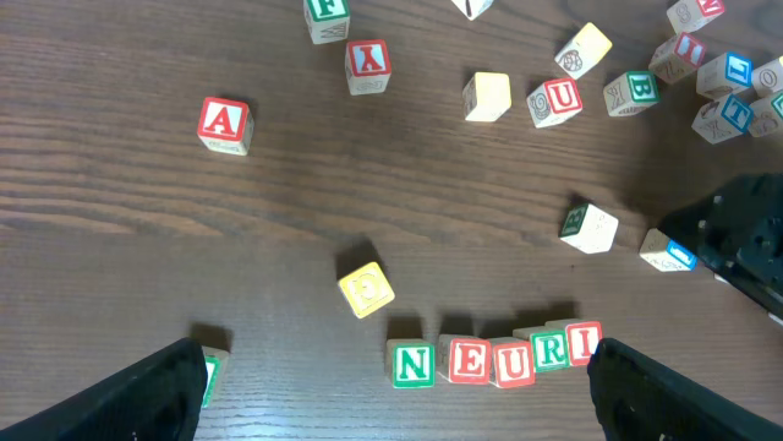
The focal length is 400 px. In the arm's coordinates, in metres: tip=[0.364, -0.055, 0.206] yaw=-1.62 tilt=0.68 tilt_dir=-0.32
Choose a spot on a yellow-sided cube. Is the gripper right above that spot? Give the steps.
Yellow-sided cube: at (365, 287)
Going straight down, the gripper lands at: (332, 319)
Offset right in the image ~ 0.019 m
Offset up in the image ~ 0.024 m
Image right, in the arm's axes = (cos(yaw), sin(yaw)) = (cos(-1.62), sin(-1.62)) = (-0.049, -0.999)
Image up, in the arm's axes = (-sin(yaw), cos(yaw)) = (0.999, -0.049)
Move = offset right * image right + offset up * image up = 0.019 * (-0.049, -0.999) + 0.024 * (0.999, -0.049) = (0.023, -0.020) m
Target = tip + move = (0.364, -0.055) + (0.023, -0.020) = (0.387, -0.075) m
Length of the move = sqrt(0.023**2 + (-0.020)**2) = 0.030 m
Lined up (within 0.02 m)? 0.030 >= 0.02, so no
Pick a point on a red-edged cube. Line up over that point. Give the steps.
Red-edged cube: at (226, 124)
Going straight down, the gripper lands at: (332, 319)
Offset right in the image ~ -0.082 m
Offset up in the image ~ 0.134 m
Image right, in the arm's axes = (cos(yaw), sin(yaw)) = (cos(-1.62), sin(-1.62)) = (-0.049, -0.999)
Image up, in the arm's axes = (-sin(yaw), cos(yaw)) = (0.999, -0.049)
Move = offset right * image right + offset up * image up = -0.082 * (-0.049, -0.999) + 0.134 * (0.999, -0.049) = (0.138, 0.075) m
Target = tip + move = (0.364, -0.055) + (0.138, 0.075) = (0.502, 0.020) m
Length of the move = sqrt(0.138**2 + 0.075**2) = 0.157 m
Lined up already (within 0.02 m)? 0.157 >= 0.02, so no
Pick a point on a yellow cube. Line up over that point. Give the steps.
Yellow cube: at (589, 47)
Going straight down, the gripper lands at: (332, 319)
Offset right in the image ~ 0.211 m
Offset up in the image ~ 0.236 m
Image right, in the arm's axes = (cos(yaw), sin(yaw)) = (cos(-1.62), sin(-1.62)) = (-0.049, -0.999)
Image up, in the arm's axes = (-sin(yaw), cos(yaw)) = (0.999, -0.049)
Move = offset right * image right + offset up * image up = 0.211 * (-0.049, -0.999) + 0.236 * (0.999, -0.049) = (0.225, -0.222) m
Target = tip + move = (0.364, -0.055) + (0.225, -0.222) = (0.589, -0.277) m
Length of the move = sqrt(0.225**2 + (-0.222)**2) = 0.316 m
Lined up already (within 0.02 m)? 0.316 >= 0.02, so no
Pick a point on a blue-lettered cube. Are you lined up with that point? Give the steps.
Blue-lettered cube: at (662, 251)
Going straight down, the gripper lands at: (332, 319)
Offset right in the image ~ 0.274 m
Offset up in the image ~ 0.058 m
Image right, in the arm's axes = (cos(yaw), sin(yaw)) = (cos(-1.62), sin(-1.62)) = (-0.049, -0.999)
Image up, in the arm's axes = (-sin(yaw), cos(yaw)) = (0.999, -0.049)
Move = offset right * image right + offset up * image up = 0.274 * (-0.049, -0.999) + 0.058 * (0.999, -0.049) = (0.045, -0.277) m
Target = tip + move = (0.364, -0.055) + (0.045, -0.277) = (0.409, -0.332) m
Length of the move = sqrt(0.045**2 + (-0.277)**2) = 0.281 m
Lined up (within 0.02 m)? 0.281 >= 0.02, so no
